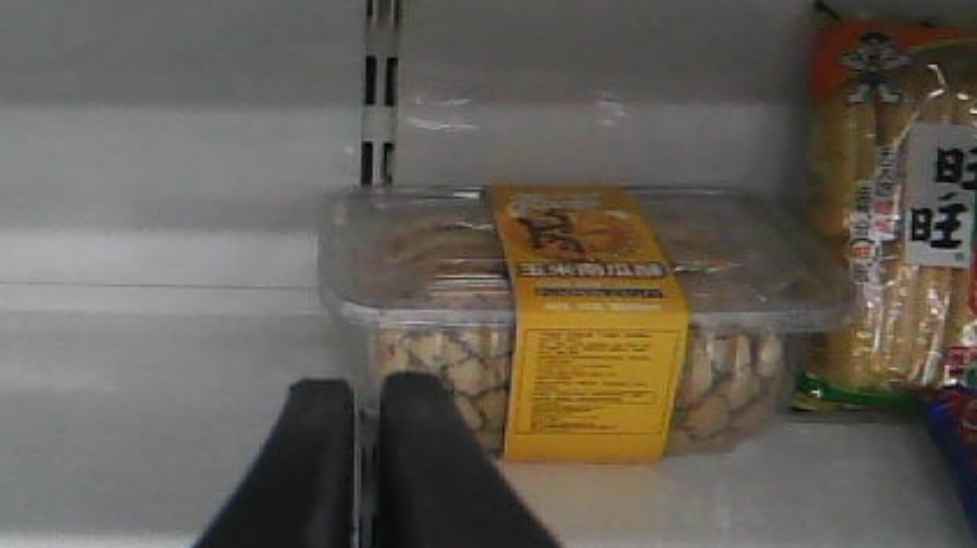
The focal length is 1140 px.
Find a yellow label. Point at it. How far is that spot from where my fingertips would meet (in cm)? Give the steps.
Where the fingertips would meet: pixel (360, 462), depth ≈ 12.0 cm
Yellow label: pixel (600, 304), depth ≈ 48.9 cm
Forward = object depth - fingertip depth = 48.9 - 12.0 = 36.9 cm
Right of the fingertips ≈ 10.3 cm
Down from the fingertips ≈ 2.4 cm
Distance = √(forward² + right² + down²) = √(36.9² + 10.3² + 2.4²) = 38.4 cm
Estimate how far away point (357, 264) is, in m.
0.542
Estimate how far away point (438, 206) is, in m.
0.600
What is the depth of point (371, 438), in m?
0.117
